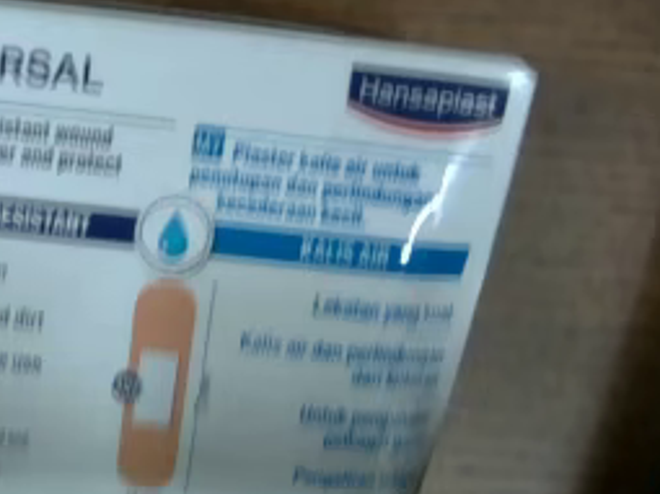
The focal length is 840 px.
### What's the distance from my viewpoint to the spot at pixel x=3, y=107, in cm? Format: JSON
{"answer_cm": 7.8}

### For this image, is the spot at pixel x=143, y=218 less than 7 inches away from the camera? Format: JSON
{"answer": true}

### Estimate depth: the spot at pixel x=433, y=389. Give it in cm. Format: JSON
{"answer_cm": 9.8}

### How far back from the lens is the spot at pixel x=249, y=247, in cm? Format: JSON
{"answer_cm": 8.7}

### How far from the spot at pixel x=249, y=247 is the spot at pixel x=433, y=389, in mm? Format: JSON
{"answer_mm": 27}

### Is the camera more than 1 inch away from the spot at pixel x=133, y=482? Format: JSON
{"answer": true}

